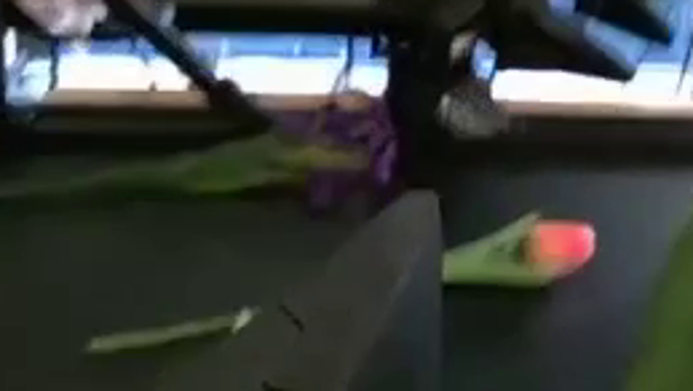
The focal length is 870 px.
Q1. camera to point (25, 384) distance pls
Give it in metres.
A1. 0.492

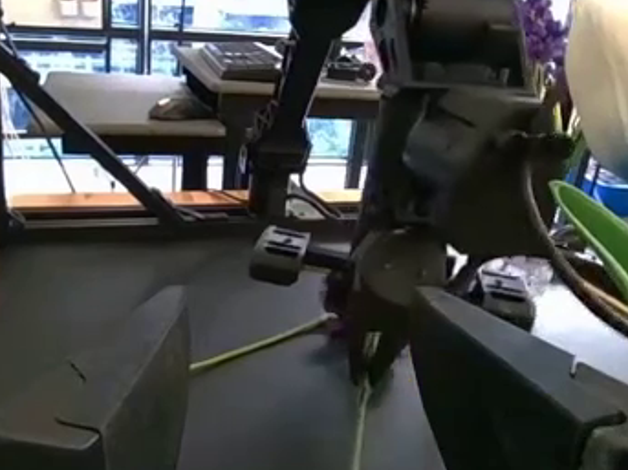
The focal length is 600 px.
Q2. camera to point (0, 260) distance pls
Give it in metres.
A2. 0.659

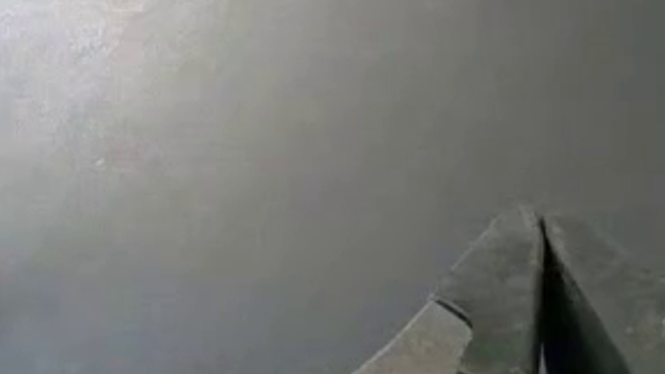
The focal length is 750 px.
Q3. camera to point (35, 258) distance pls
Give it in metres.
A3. 0.315

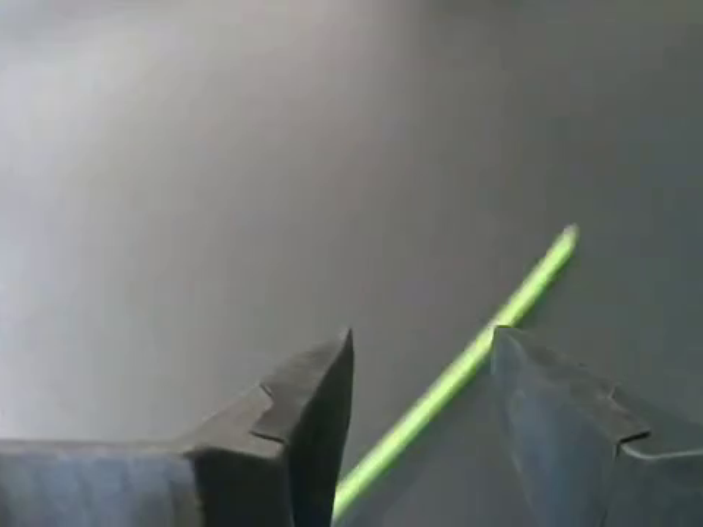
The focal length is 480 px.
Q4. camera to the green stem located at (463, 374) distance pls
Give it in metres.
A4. 0.157

